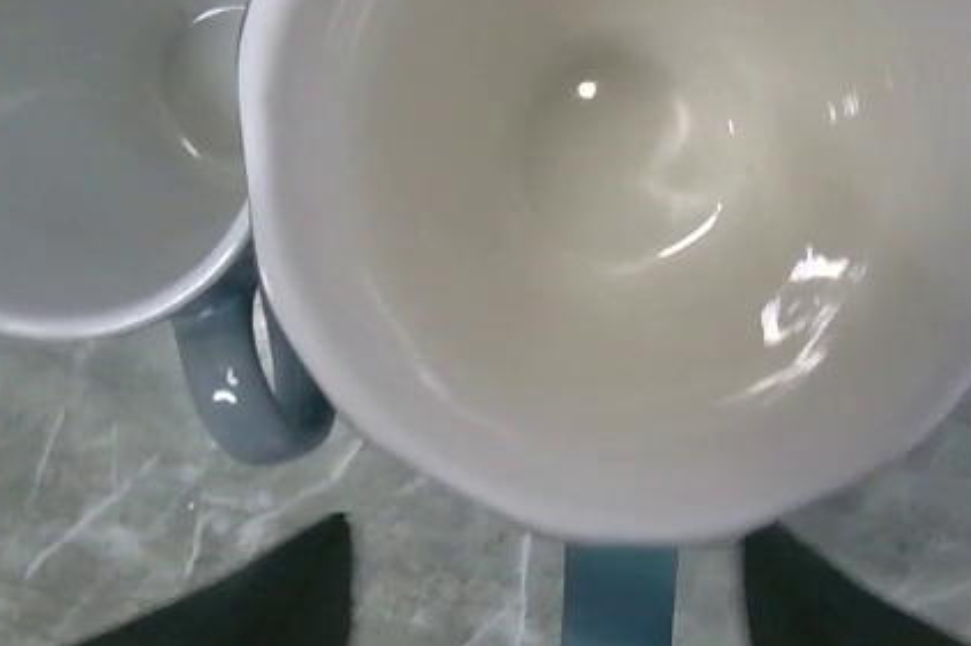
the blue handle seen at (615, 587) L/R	right
